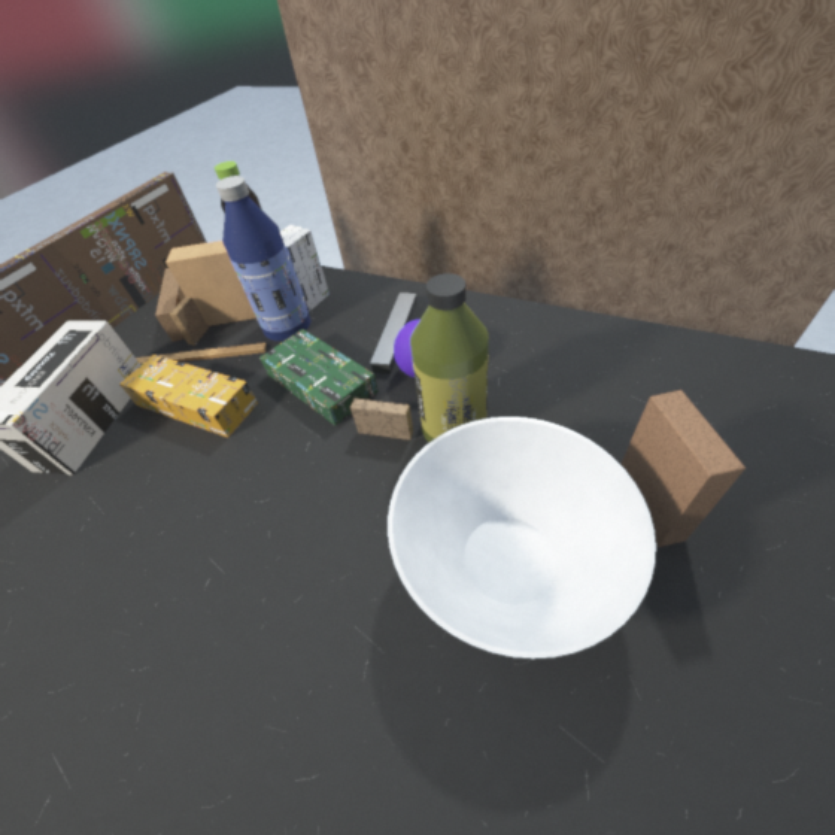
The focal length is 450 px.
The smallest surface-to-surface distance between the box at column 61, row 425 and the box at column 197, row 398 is 0.6 inches.
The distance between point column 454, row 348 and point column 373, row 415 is 5.0 inches.
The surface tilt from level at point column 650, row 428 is 90 degrees.
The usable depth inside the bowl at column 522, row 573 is 2.9 inches.
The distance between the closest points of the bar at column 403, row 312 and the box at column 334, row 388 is 0.7 inches.
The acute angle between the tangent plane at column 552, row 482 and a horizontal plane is 56 degrees.
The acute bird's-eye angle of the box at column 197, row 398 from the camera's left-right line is 24 degrees.
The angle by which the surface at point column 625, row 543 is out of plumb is 34 degrees.
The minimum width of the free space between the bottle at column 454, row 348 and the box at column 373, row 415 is 0.4 inches.
